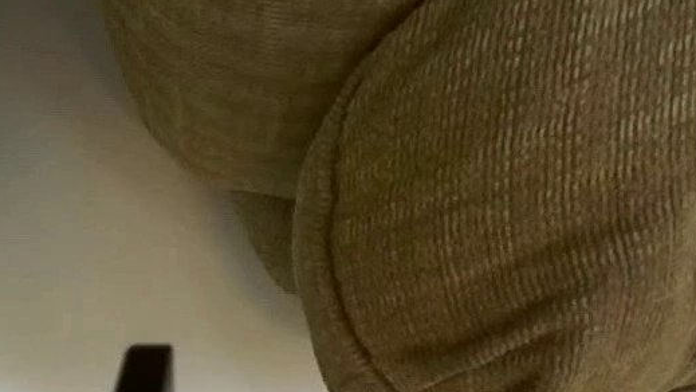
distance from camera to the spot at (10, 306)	61.4cm.
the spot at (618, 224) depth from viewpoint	40.7cm.
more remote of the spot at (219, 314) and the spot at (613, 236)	The spot at (219, 314).
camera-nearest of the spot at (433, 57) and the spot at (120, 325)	The spot at (433, 57).
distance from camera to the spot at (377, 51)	39.6cm.
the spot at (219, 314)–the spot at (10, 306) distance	13.8cm.
